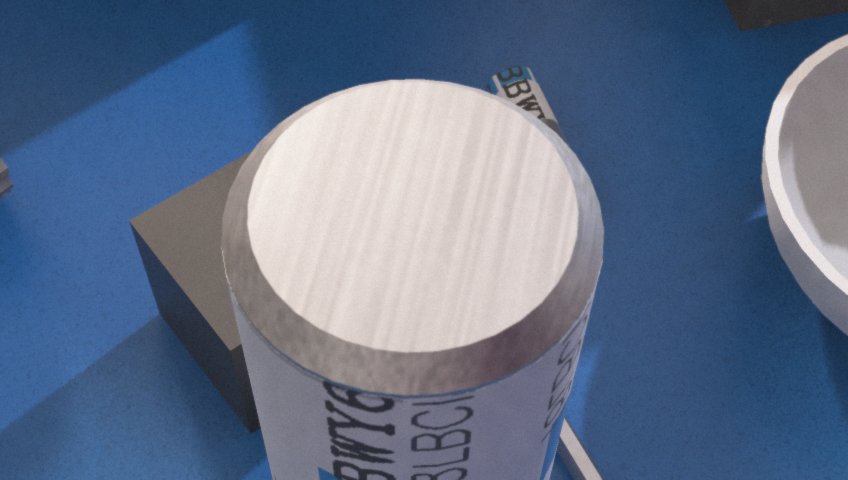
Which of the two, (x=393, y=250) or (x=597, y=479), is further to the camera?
(x=597, y=479)

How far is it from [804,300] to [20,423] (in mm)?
198

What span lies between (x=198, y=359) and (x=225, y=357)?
0.034 metres

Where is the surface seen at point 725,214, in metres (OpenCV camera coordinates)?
(0.081, -0.007, 0.331)

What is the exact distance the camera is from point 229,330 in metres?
0.262

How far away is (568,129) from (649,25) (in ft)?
0.160

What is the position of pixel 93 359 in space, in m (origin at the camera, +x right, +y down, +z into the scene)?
(-0.082, 0.030, 0.304)

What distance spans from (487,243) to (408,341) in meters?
0.018

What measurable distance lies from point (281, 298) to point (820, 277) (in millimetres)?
158

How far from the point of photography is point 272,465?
21.0 cm

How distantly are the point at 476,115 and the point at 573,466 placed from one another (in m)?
0.133

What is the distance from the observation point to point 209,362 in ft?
0.947

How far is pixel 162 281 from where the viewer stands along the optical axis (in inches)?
11.15

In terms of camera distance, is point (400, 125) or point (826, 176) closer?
point (400, 125)

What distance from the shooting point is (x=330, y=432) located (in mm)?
171

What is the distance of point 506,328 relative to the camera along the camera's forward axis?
157 mm

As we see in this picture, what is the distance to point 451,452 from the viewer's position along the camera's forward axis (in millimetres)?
172

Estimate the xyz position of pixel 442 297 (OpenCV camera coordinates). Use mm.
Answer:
(2, 7, 159)

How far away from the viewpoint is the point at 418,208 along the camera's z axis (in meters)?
0.167

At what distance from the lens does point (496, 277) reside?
0.161 metres

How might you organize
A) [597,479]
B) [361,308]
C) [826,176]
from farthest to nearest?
[826,176], [597,479], [361,308]

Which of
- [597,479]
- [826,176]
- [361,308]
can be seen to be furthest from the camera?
[826,176]
